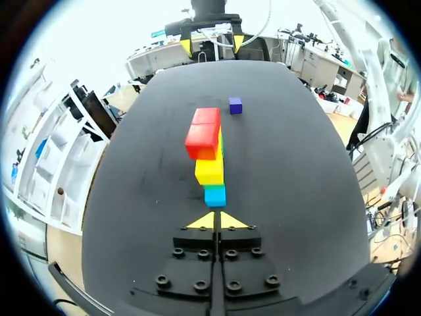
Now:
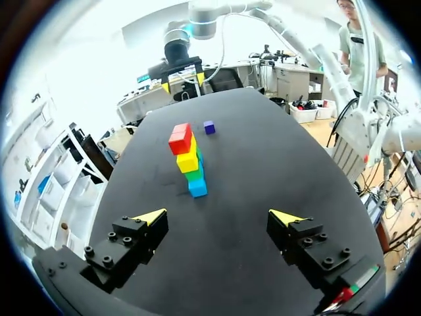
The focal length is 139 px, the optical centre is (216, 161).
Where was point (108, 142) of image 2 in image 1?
[111, 99]
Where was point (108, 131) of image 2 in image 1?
[113, 86]
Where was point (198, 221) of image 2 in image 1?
hidden
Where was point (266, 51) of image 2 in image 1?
[298, 30]
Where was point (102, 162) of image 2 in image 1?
[104, 119]
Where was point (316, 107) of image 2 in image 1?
[337, 101]
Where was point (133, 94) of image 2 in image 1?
[144, 49]
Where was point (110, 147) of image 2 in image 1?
[113, 105]
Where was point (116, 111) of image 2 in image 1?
[125, 65]
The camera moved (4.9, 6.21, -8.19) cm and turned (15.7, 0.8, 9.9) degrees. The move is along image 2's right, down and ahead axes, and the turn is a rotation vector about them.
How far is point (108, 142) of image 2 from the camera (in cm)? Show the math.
Same point in image 1: (111, 99)
Lens distortion: too large to triangulate
Depth ≈ 107.6 cm
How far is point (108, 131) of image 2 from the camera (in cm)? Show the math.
Same point in image 1: (113, 86)
Lens distortion: too large to triangulate
Depth ≈ 195.1 cm
